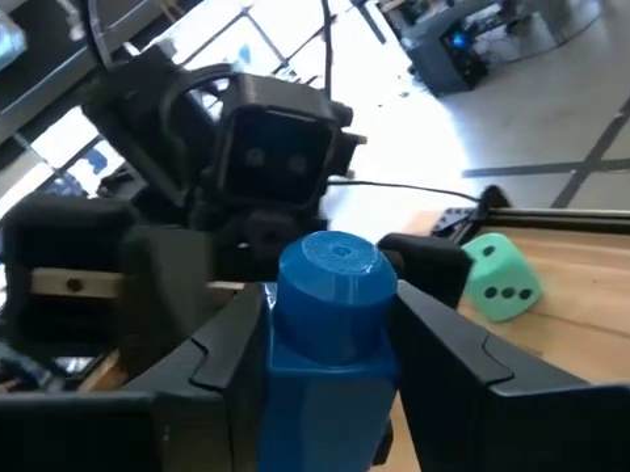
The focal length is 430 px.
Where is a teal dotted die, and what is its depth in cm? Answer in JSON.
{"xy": [502, 286], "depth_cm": 51.5}
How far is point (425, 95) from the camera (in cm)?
387.1
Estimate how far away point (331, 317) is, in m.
0.09
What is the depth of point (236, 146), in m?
0.17
